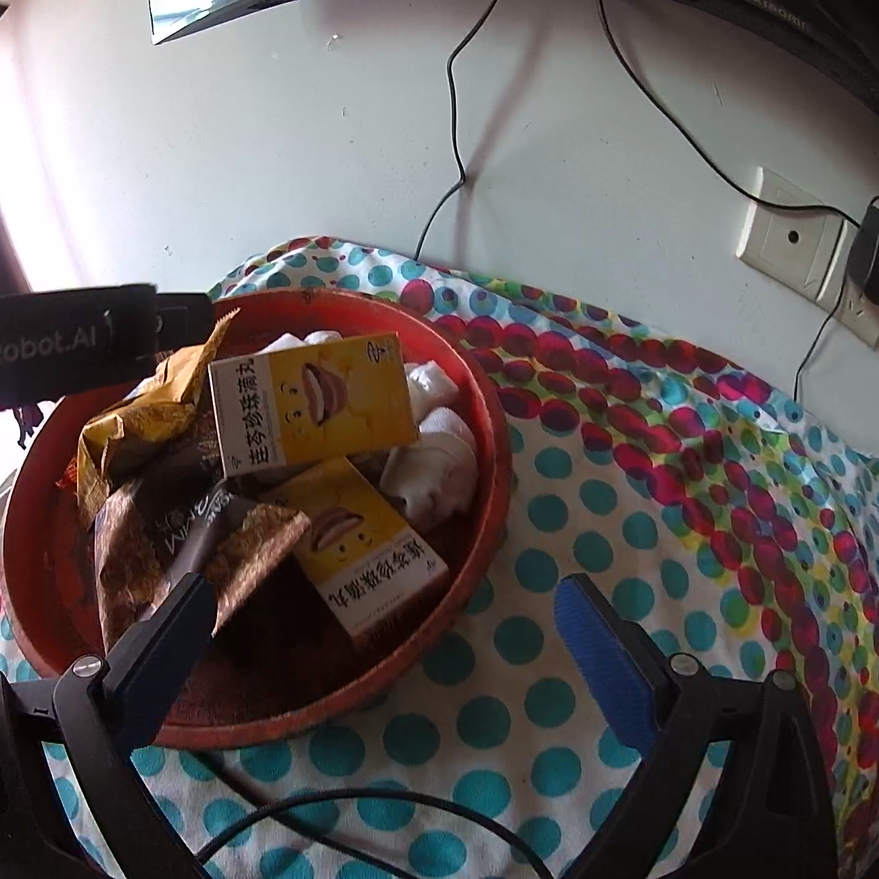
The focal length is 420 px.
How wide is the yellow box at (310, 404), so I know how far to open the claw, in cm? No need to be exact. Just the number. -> 5
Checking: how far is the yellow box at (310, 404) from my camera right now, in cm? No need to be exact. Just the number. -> 17
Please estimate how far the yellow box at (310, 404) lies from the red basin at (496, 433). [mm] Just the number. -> 95
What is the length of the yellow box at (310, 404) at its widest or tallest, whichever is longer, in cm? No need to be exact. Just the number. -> 8
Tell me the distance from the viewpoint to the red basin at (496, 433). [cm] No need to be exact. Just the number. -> 21
